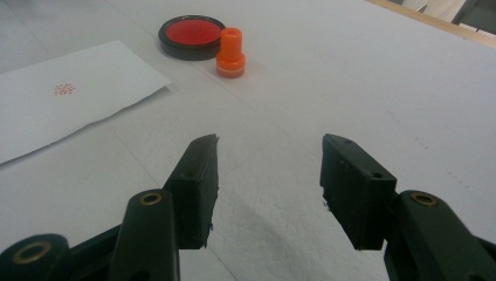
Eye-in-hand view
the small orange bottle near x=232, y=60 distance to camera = 21.8 cm
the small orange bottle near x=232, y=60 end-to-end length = 4.0 cm
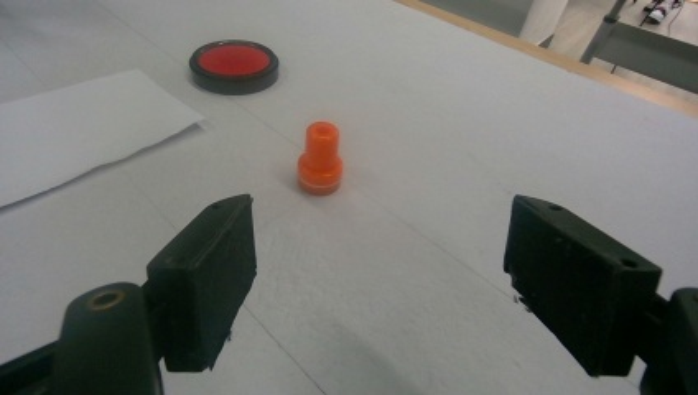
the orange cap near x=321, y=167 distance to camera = 19.7 cm
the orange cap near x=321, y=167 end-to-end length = 4.0 cm
